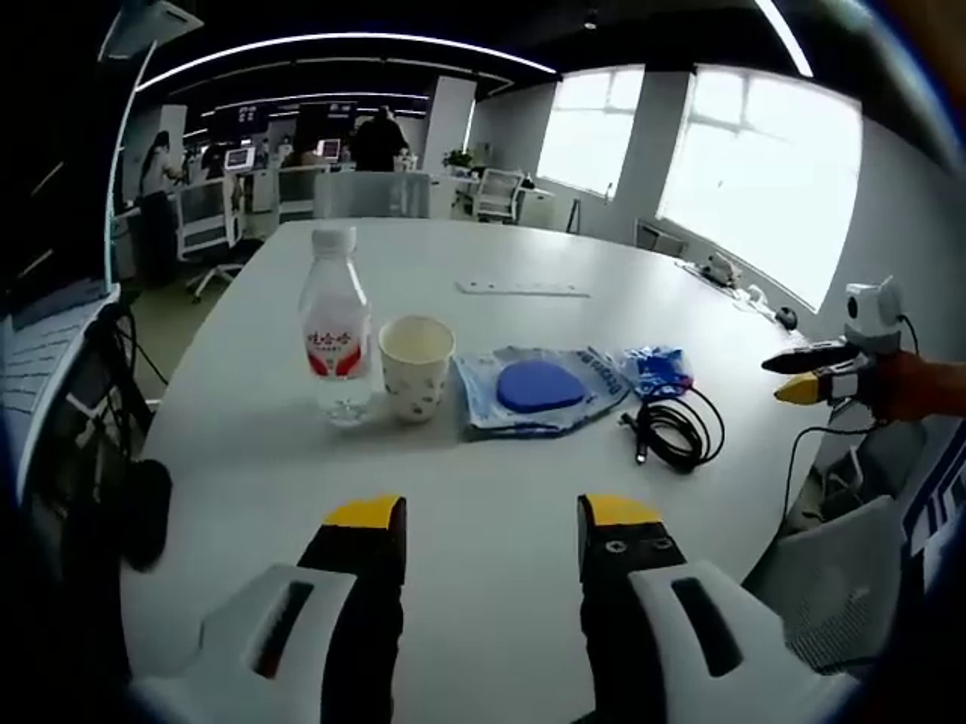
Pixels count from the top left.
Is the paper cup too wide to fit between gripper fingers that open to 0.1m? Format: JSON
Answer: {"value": false}
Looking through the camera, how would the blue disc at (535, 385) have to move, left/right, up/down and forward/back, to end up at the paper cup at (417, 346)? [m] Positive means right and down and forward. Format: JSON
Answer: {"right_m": -0.118, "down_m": -0.041, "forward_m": -0.058}
